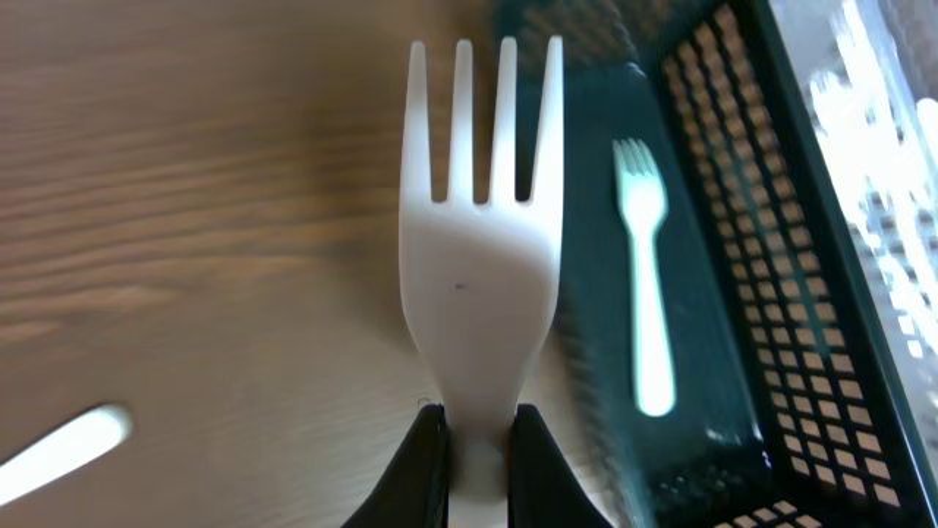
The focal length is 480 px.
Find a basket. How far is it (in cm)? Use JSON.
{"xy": [786, 448], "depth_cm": 26.2}
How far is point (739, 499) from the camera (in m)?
0.270
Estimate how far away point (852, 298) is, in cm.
20.4
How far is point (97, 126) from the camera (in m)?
0.259
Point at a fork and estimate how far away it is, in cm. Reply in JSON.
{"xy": [642, 197], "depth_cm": 28.0}
